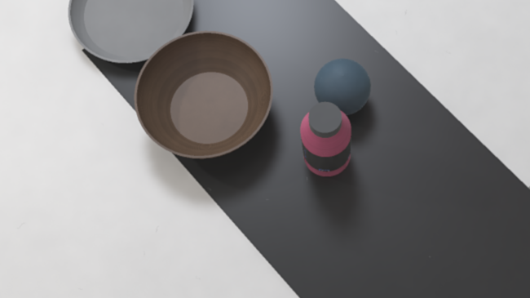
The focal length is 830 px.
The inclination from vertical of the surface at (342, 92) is 54°.
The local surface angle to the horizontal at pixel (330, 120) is 0°.
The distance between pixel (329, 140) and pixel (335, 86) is 7.0 centimeters.
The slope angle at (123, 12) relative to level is 0°.
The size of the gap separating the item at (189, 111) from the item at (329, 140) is 3.8 centimeters.
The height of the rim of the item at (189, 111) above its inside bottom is 3.6 centimeters.
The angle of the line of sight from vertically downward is 21°.
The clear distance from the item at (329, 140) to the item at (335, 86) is 1.1 centimeters.
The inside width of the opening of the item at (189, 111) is 13.2 centimeters.
